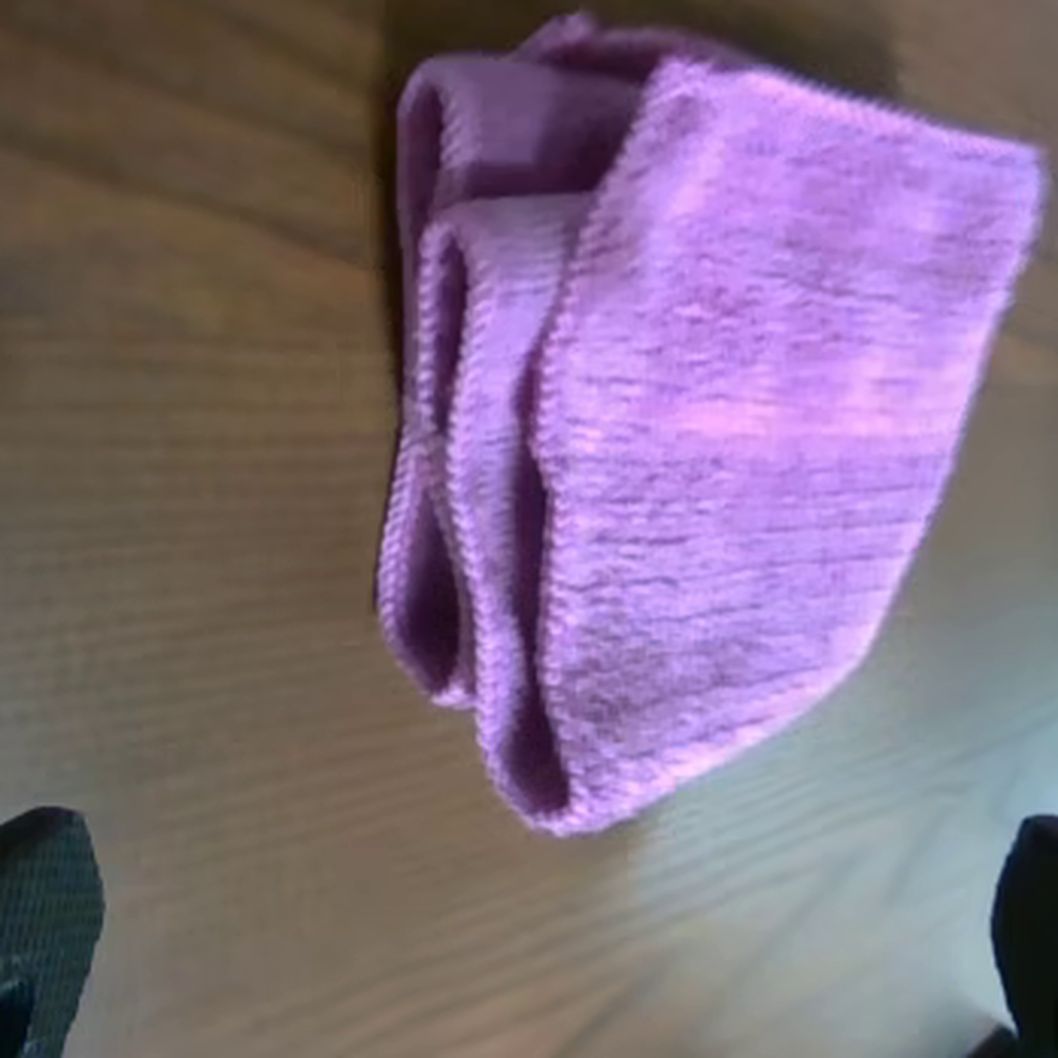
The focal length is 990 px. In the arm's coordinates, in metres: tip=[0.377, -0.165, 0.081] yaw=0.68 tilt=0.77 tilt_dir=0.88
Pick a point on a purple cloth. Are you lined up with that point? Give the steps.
Purple cloth: at (716, 250)
Where the gripper would land, going straight down: (145, 593)
Gap right in the picture ~ 0.082 m
Gap up in the picture ~ 0.052 m
Picture right, in the arm's axes = (cos(yaw), sin(yaw)) = (cos(0.68), sin(0.68)) = (0.778, 0.629)
Picture up, in the arm's axes = (-sin(yaw), cos(yaw)) = (-0.629, 0.778)
Move = gap right * picture right + gap up * picture up = 0.082 * (0.778, 0.629) + 0.052 * (-0.629, 0.778) = (0.031, 0.092) m
New position = tip + move = (0.377, -0.165) + (0.031, 0.092) = (0.408, -0.073) m
Distance to move = sqrt(0.031**2 + 0.092**2) = 0.097 m
Lined up (within 0.02 m)? 0.097 >= 0.02, so no
